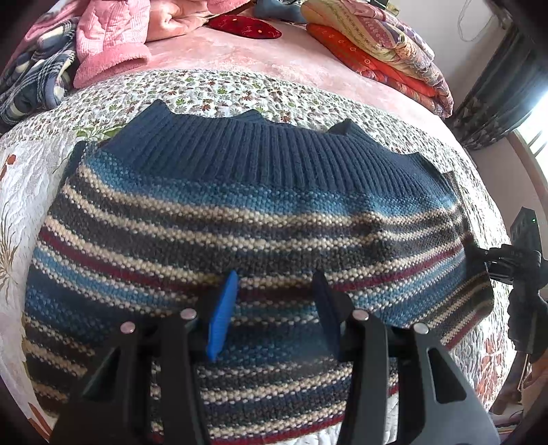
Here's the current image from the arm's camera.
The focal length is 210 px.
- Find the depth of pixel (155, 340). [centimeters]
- 6.3 centimeters
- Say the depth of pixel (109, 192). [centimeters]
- 11.5 centimeters
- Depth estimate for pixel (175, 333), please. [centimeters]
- 6.4 centimeters
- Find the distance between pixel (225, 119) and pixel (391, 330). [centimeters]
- 20.1 centimeters
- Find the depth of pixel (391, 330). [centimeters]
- 7.1 centimeters
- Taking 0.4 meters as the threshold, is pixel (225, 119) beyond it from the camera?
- no
